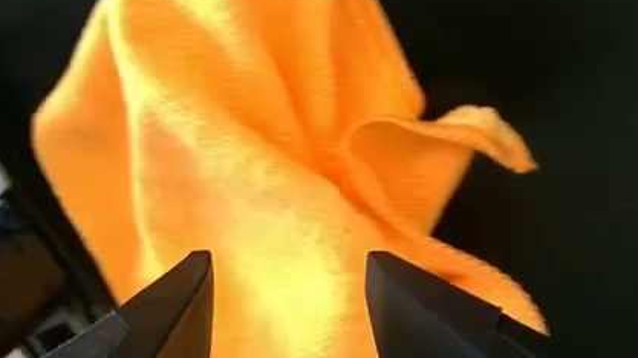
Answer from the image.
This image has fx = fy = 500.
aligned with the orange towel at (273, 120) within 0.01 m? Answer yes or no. No
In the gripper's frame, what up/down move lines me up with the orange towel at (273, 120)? Up: 0.022 m
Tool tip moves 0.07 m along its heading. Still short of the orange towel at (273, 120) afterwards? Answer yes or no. No
